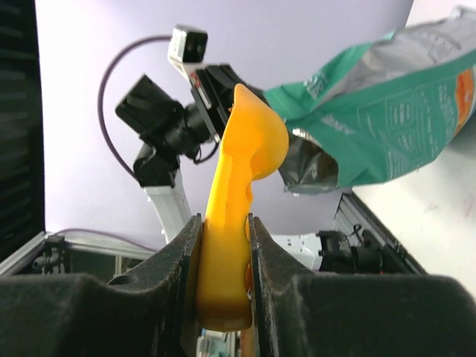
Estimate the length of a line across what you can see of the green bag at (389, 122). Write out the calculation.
Real size ≈ 17.6 cm
Edge pixels: (360, 45), (407, 171)
Size in pixels = sqrt((407 - 360)^2 + (171 - 45)^2) = 134 px
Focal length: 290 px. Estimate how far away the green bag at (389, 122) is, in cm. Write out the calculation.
Depth = focal length * real size / size in pixels = 290 * 17.6 / 134 = 38.1 cm
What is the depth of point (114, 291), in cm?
3.2
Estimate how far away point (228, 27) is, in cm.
74.6
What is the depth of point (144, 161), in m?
0.455
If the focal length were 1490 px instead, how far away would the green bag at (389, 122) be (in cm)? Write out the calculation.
Depth = focal length * real size / size in pixels = 1490 * 17.6 / 134 = 195.7 cm
